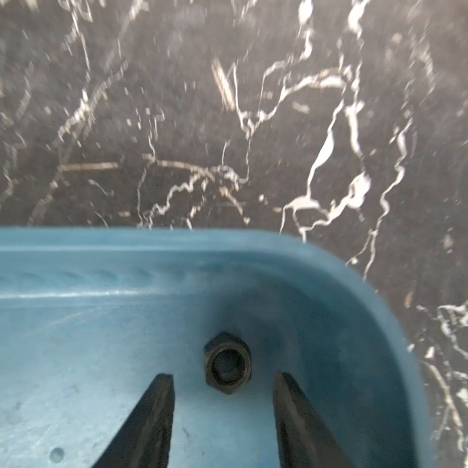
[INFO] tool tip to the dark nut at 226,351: 2.8 centimeters
